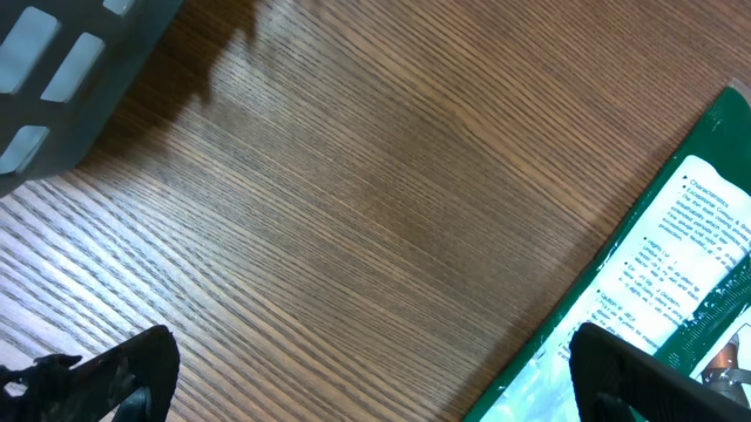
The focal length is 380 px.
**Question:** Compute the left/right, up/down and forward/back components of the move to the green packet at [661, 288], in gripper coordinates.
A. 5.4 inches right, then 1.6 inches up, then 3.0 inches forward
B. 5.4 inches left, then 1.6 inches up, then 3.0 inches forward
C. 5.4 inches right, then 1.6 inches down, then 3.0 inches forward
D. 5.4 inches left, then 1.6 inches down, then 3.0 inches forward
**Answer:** C

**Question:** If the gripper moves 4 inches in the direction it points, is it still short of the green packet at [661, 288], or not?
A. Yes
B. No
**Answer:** B

